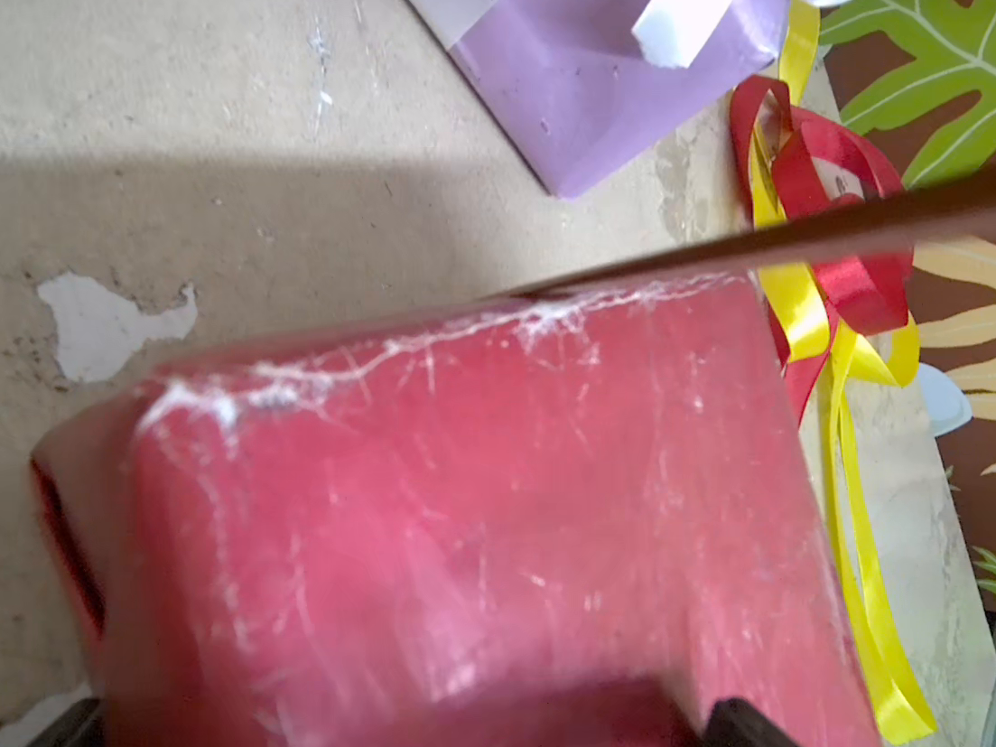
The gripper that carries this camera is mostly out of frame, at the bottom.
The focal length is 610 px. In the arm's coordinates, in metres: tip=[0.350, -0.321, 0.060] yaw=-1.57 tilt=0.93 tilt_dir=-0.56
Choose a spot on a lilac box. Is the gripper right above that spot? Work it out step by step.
Lilac box: at (552, 62)
Going straight down, the gripper lands at: (418, 737)
Gap right in the picture ~ 0.057 m
Gap up in the picture ~ 0.160 m
Picture right, in the arm's axes = (cos(yaw), sin(yaw)) = (cos(-1.57), sin(-1.57)) = (0.001, -1.000)
Picture up, in the arm's axes = (-sin(yaw), cos(yaw)) = (1.000, 0.001)
Move = gap right * picture right + gap up * picture up = 0.057 * (0.001, -1.000) + 0.160 * (1.000, 0.001) = (0.160, -0.057) m
Target = tip + move = (0.350, -0.321) + (0.160, -0.057) = (0.510, -0.378) m
Distance to move = sqrt(0.160**2 + (-0.057)**2) = 0.170 m
Lined up (within 0.02 m)? 0.170 >= 0.02, so no
